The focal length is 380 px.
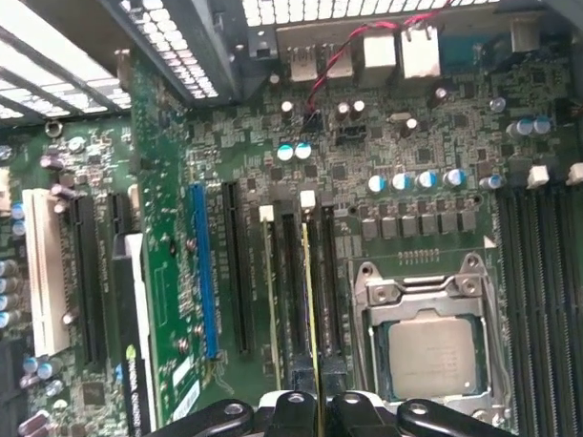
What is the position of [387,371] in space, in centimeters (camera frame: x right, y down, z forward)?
(5.0, 8.0, 19.5)

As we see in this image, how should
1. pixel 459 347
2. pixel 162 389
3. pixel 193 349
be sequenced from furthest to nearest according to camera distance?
1. pixel 459 347
2. pixel 193 349
3. pixel 162 389

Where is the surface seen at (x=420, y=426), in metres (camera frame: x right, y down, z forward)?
(0.031, 0.049, 0.088)

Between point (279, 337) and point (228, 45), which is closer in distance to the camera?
point (228, 45)

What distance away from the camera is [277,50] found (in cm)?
18.1

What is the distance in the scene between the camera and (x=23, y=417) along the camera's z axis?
19.8 centimetres

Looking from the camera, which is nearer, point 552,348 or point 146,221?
point 146,221

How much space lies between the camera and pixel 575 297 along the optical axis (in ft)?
0.642

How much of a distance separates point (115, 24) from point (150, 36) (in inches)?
0.49

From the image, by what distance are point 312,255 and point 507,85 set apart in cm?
13.9

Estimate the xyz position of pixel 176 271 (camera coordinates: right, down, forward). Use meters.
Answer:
(-0.048, 0.022, 0.158)

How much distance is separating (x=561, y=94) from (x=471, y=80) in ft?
0.158

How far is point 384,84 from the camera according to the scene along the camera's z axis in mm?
197

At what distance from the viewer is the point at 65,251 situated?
0.666 ft

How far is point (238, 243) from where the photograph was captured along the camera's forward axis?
199 millimetres

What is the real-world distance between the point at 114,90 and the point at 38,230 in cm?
8.2

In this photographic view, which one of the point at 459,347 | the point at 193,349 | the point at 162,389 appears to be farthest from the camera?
the point at 459,347

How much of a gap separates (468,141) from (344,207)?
2.96 inches

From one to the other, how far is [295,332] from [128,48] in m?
0.149

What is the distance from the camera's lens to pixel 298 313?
0.650 feet

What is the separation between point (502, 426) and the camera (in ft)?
0.631

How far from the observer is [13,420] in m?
0.192

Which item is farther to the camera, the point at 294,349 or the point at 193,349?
the point at 294,349
